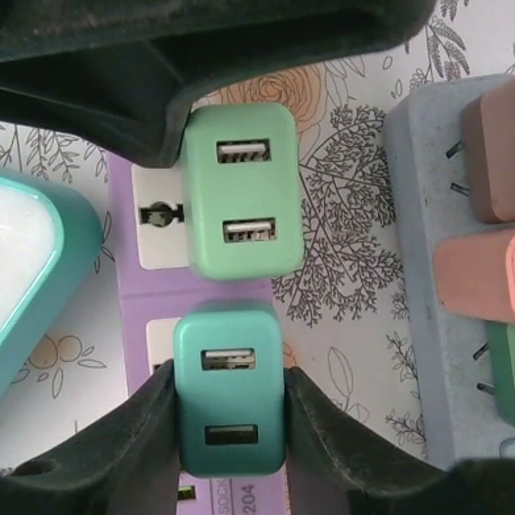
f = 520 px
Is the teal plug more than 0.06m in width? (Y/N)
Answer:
N.
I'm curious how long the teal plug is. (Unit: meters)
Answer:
0.041
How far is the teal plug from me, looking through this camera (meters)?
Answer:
0.122
